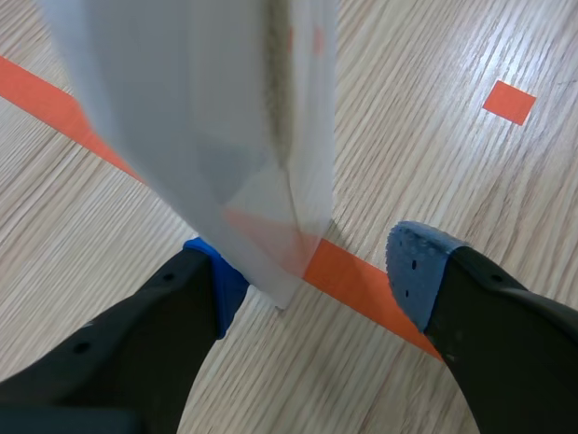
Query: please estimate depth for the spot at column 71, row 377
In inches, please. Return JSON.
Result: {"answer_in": 2.5}
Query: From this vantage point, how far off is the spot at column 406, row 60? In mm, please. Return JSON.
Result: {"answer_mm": 191}
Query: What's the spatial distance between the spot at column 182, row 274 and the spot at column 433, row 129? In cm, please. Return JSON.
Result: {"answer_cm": 13.7}
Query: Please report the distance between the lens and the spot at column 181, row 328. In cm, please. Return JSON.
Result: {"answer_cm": 9.8}
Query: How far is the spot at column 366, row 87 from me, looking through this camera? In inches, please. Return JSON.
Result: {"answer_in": 7.4}
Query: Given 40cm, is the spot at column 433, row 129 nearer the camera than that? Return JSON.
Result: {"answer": true}
